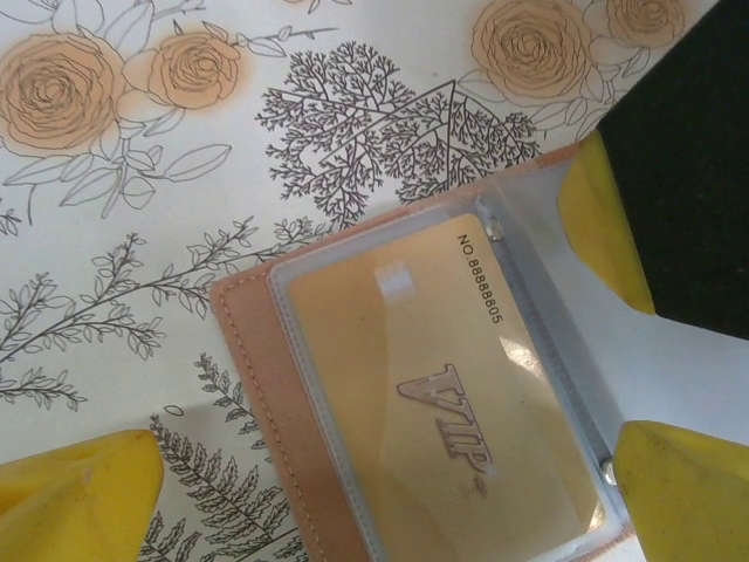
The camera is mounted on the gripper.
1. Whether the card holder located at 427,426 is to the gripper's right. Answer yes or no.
Yes.
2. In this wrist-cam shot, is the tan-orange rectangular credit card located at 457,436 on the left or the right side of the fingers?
Right, I think.
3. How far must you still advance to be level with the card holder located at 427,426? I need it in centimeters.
That'd be 2 cm.
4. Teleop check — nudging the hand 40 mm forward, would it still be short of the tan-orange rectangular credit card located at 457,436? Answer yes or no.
No.
